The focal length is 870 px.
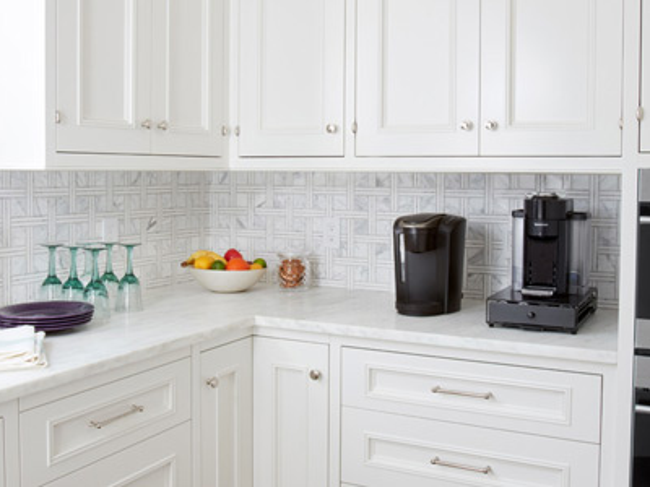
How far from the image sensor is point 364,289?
10.5 ft

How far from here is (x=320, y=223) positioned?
3.26m

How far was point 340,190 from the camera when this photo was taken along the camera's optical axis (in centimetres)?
321

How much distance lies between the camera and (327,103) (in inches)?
109

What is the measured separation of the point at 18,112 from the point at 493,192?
1.53 m

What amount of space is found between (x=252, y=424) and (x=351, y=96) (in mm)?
1068

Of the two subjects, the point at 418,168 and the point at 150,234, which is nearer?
the point at 418,168

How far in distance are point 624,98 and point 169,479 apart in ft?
5.15

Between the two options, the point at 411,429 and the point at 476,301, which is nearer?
the point at 411,429

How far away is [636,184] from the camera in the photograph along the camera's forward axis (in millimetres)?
2140

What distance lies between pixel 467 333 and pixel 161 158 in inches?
41.8

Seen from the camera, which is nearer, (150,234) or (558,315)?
(558,315)

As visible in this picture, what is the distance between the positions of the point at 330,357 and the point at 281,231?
0.90 meters

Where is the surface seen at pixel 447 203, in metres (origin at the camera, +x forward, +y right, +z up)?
(3.02, 0.43, 0.14)

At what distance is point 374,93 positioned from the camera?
8.75ft

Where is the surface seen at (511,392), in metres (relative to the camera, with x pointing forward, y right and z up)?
(2.32, 0.50, -0.40)

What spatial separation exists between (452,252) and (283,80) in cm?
79

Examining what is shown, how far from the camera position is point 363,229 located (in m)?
3.18

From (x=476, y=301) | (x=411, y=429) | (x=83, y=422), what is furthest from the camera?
(x=476, y=301)

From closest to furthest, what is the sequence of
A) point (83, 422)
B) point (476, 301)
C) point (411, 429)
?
point (83, 422)
point (411, 429)
point (476, 301)

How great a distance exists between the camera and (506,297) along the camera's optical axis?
2496 millimetres

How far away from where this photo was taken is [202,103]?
9.28 feet

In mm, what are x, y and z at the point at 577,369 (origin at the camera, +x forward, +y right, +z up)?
(2232, 652, -325)
